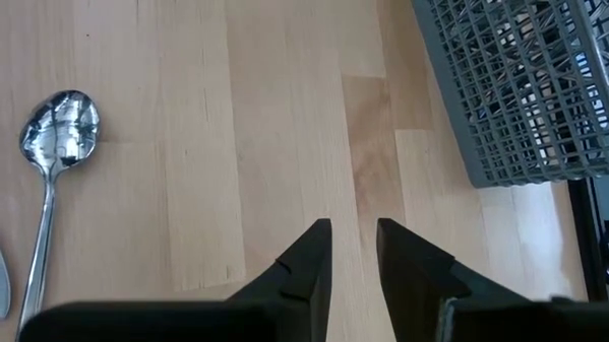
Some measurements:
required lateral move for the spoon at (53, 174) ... left
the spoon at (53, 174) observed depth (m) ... 0.191
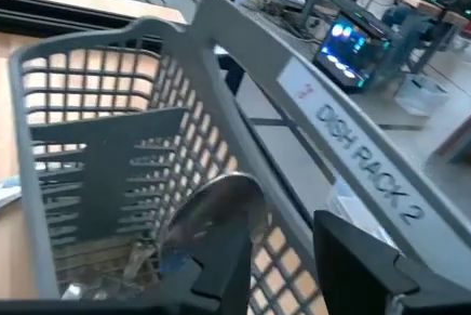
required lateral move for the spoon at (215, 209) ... left
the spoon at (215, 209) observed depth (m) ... 0.128
